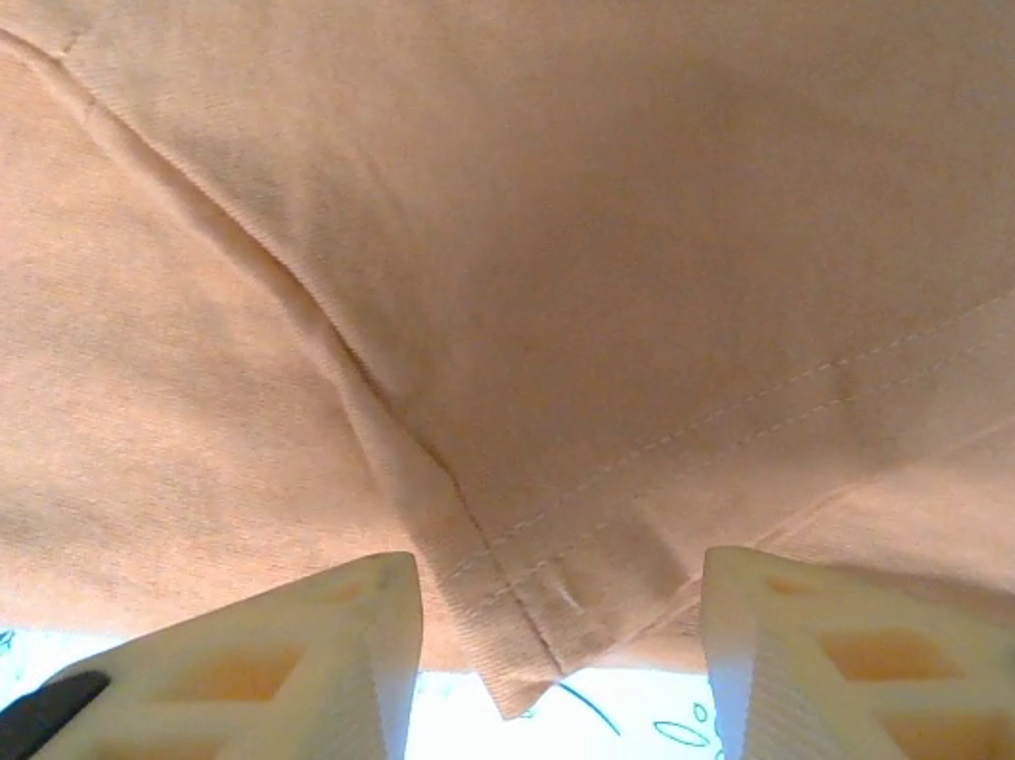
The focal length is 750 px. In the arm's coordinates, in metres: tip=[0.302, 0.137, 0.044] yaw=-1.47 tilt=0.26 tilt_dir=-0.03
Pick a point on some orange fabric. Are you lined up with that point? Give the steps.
Orange fabric: at (600, 209)
Where the gripper would land: (553, 481)
Gap right in the image ≈ 0.009 m
Gap up in the image ≈ 0.044 m
Image right, in the arm's axes = (cos(yaw), sin(yaw)) = (cos(-1.47), sin(-1.47)) = (0.101, -0.995)
Image up, in the arm's axes = (-sin(yaw), cos(yaw)) = (0.995, 0.101)
Move = gap right × image right + gap up × image up = 0.009 × (0.101, -0.995) + 0.044 × (0.995, 0.101) = (0.045, -0.005) m
New position = tip + move = (0.302, 0.137) + (0.045, -0.005) = (0.347, 0.132) m
Length of the move = √(0.045² + (-0.005)²) = 0.045 m
Lined up (within 0.02 m)? 0.045 ≥ 0.02, so no
